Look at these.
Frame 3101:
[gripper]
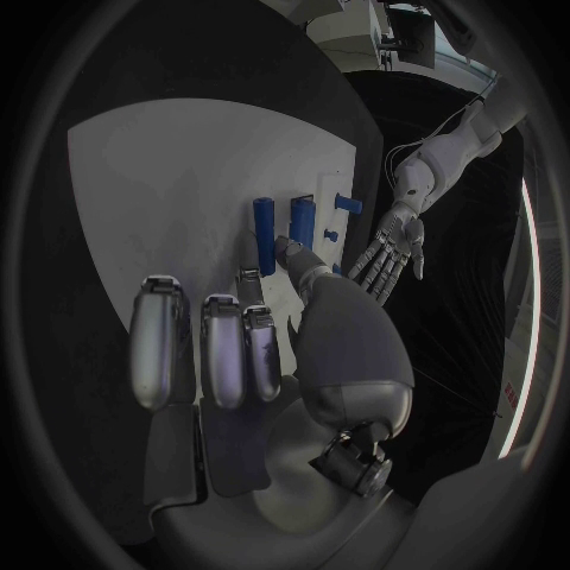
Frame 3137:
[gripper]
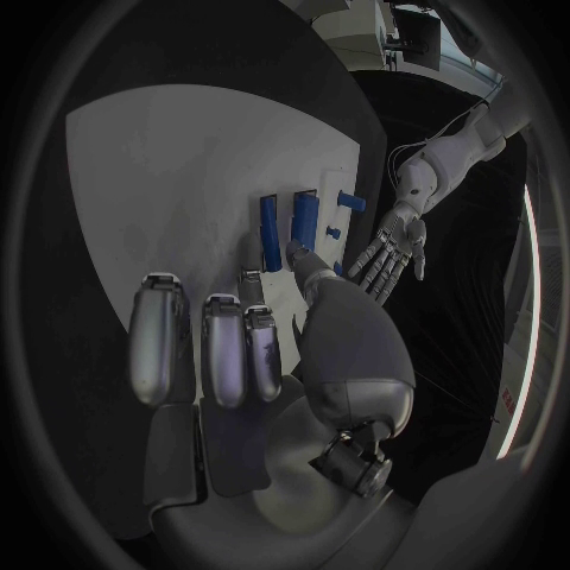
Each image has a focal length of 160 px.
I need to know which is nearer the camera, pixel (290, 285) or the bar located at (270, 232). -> The bar located at (270, 232)
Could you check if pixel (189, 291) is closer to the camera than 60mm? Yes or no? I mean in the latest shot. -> No
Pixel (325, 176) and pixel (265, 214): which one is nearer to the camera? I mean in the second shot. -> Pixel (265, 214)
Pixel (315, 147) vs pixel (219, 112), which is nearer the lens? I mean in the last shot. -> Pixel (219, 112)
